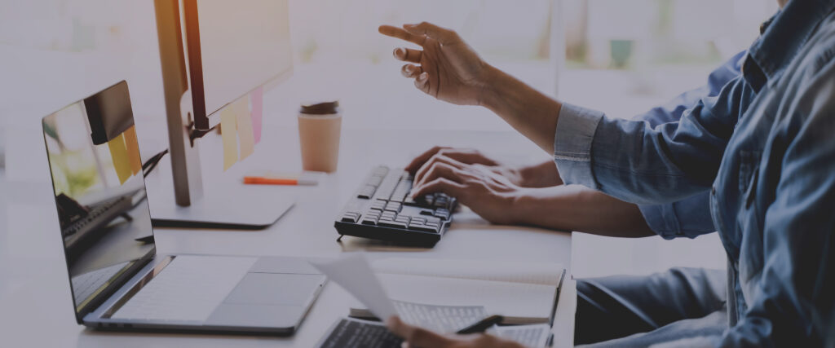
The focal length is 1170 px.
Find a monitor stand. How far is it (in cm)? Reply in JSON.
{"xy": [222, 209], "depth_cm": 183.7}
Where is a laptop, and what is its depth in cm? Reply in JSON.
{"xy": [130, 246], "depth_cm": 153.6}
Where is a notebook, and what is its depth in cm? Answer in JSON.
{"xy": [473, 286], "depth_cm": 148.4}
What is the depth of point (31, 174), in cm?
222.2
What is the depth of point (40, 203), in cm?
226.5
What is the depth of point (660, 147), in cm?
171.8
